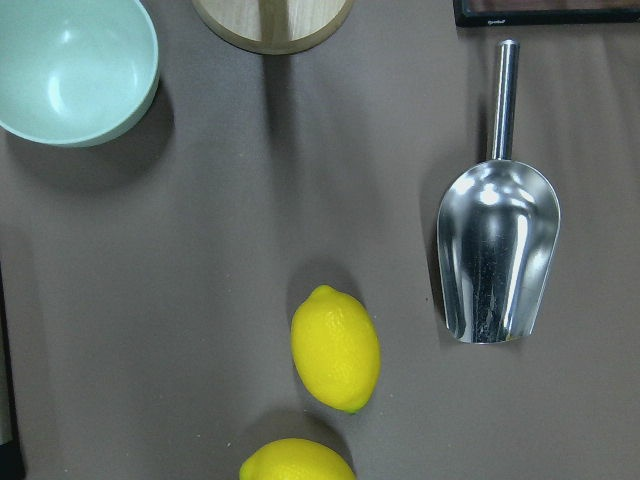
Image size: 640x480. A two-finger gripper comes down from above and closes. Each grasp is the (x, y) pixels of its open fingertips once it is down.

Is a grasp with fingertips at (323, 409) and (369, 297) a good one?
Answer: Yes

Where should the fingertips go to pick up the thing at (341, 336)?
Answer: [[288, 386], [378, 305]]

